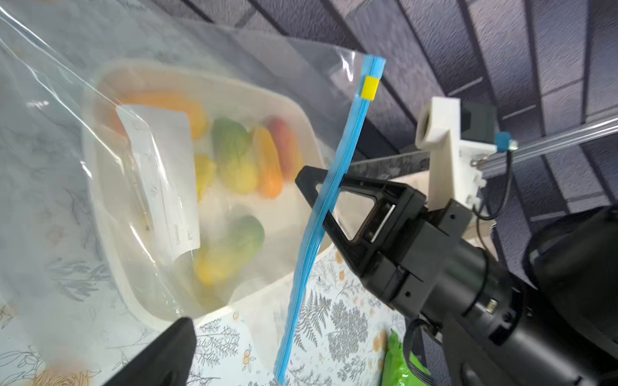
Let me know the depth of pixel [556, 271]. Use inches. I'd say 5.4 in.
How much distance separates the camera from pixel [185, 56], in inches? 16.6 in or so.
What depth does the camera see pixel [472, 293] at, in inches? Somewhere near 5.4 in.
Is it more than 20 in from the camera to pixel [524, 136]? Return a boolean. true
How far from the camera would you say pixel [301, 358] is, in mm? Around 445 mm.
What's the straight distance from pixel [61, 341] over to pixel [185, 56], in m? Roughly 0.384 m.
